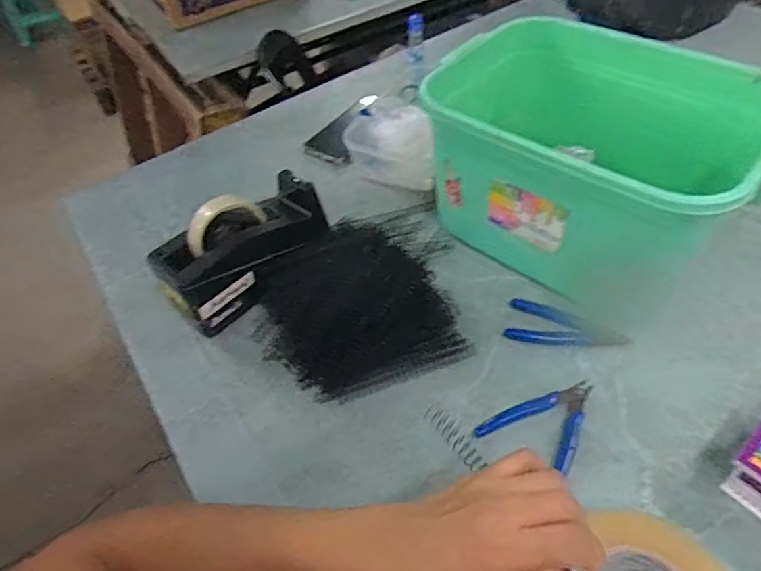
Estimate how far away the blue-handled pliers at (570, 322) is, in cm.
57.5
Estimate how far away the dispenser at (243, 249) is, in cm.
62.6
